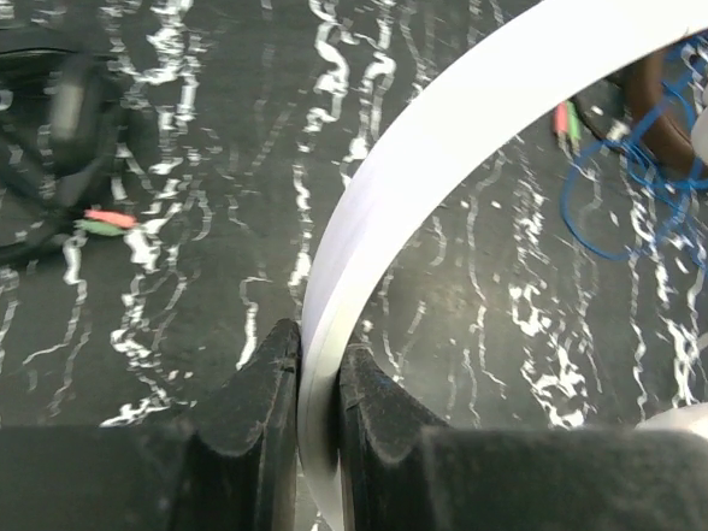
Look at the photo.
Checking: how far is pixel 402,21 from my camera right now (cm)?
45.0
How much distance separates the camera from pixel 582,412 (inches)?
16.7
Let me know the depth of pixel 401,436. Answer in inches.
2.9
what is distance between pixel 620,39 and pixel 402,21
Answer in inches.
16.2
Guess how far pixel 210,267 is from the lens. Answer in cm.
40.4
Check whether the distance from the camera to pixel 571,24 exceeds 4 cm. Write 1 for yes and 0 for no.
1
